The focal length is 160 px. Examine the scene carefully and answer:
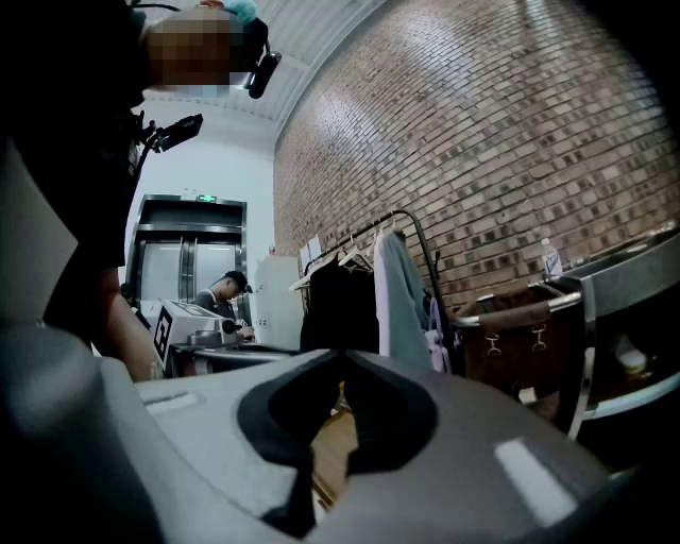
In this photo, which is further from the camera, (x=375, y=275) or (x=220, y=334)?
(x=375, y=275)

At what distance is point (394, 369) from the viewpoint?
7.6cm

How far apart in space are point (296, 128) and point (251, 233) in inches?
81.32

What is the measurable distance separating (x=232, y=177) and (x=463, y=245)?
12.253 feet

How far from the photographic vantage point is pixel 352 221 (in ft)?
4.11

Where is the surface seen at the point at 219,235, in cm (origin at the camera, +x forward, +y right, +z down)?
(238.4, -215.8, -65.8)

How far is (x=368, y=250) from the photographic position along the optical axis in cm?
113.0

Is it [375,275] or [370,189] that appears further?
[370,189]

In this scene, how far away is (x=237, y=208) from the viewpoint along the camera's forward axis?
8.311ft

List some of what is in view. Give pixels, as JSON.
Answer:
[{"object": "brown bag", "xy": [520, 329]}]

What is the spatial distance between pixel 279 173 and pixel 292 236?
159.6 cm

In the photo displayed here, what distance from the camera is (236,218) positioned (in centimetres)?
253.9

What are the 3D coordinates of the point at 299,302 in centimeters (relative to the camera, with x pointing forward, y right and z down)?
(191.2, -53.1, 36.0)

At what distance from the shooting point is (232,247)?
252.7 cm

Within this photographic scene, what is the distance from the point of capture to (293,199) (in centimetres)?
215.7

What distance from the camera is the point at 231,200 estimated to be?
2453mm

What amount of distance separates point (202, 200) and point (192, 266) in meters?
1.15

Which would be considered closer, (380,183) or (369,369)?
(369,369)
